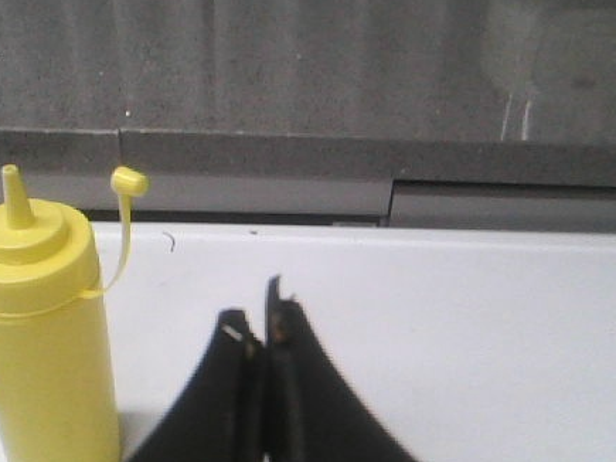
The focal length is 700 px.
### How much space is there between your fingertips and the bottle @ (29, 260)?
Distance is 20.8 cm.

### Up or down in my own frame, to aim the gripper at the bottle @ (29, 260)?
Shift down.

